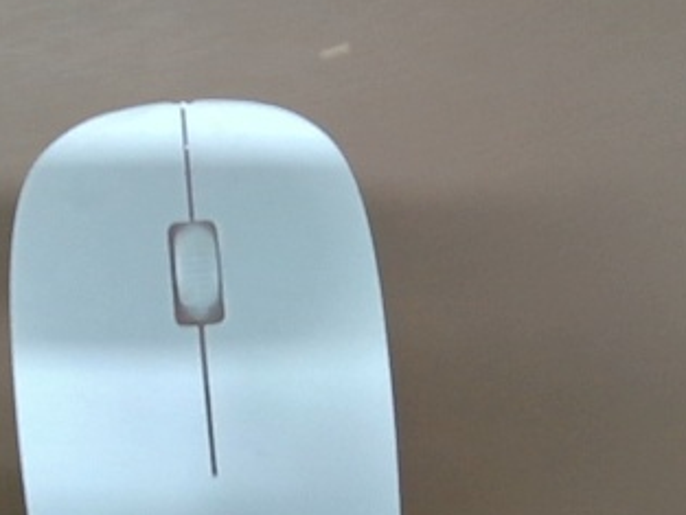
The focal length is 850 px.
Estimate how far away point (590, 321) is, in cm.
25.1
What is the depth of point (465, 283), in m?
0.243
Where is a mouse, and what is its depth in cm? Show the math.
Position in the image: (202, 358)
Edges: (21, 445), (394, 411)
Size in pixels = sqrt((394 - 21)**2 + (445 - 411)**2) = 375 px
Actual size ~ 5.7 cm
Distance = focal length * actual size / size in pixels = 850 * 5.7 / 375 = 12.9 cm
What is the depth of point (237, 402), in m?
0.130
